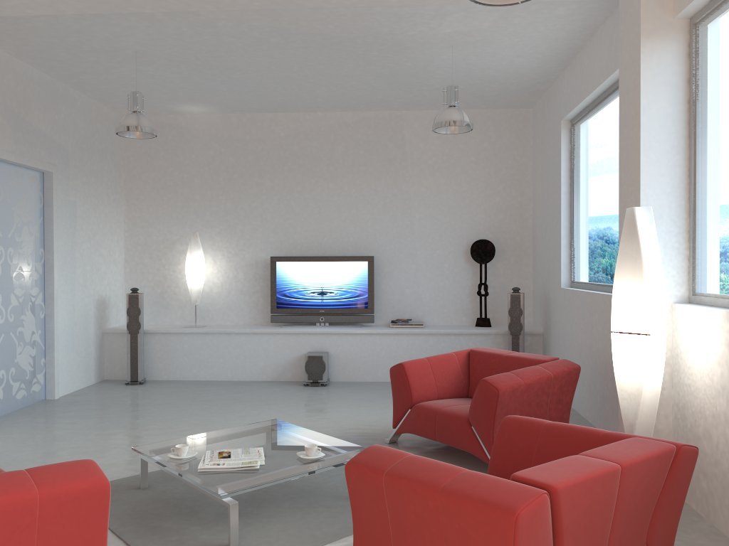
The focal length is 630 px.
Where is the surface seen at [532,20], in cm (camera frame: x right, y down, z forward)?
(142, -212, 531)

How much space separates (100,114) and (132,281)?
2226 mm

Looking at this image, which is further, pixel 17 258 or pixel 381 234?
pixel 381 234

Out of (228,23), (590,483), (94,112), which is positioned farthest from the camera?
(94,112)

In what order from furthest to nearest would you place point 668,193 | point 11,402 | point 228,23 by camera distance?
point 11,402, point 228,23, point 668,193

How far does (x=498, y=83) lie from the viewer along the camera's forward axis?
713 centimetres

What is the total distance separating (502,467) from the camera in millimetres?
3078

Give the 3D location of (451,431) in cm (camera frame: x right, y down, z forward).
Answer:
(62, 112, 446)

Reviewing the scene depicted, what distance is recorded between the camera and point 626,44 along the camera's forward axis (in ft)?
14.0

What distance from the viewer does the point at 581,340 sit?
6033 mm

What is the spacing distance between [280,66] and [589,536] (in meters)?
5.52

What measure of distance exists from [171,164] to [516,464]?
6.91m

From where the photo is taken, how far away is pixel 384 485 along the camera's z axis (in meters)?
2.42

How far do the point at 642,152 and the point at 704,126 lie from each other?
369 millimetres

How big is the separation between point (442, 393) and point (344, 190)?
4083 mm

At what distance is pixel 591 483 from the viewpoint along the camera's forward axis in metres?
2.14

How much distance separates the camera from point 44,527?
2.28m

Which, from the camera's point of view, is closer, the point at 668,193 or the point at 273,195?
the point at 668,193

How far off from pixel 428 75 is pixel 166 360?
4.70m

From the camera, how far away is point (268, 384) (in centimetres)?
766

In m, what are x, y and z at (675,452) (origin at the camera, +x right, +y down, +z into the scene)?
(1.23, 0.71, 2.50)

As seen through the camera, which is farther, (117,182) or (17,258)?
(117,182)

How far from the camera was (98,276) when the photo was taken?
25.9 ft
